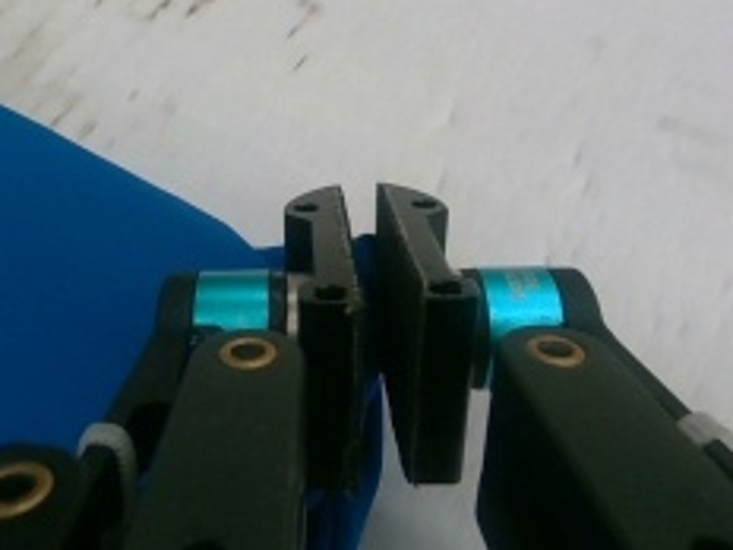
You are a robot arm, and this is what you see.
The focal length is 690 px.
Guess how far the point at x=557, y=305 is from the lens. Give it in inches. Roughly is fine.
It's roughly 3 in from the lens.
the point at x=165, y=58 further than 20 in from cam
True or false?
false
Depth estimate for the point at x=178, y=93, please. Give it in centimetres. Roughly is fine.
17 cm.
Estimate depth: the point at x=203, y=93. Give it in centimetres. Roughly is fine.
It's roughly 17 cm from the lens.
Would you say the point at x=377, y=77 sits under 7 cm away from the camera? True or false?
false
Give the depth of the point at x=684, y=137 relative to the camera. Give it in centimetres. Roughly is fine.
Maybe 15 cm.
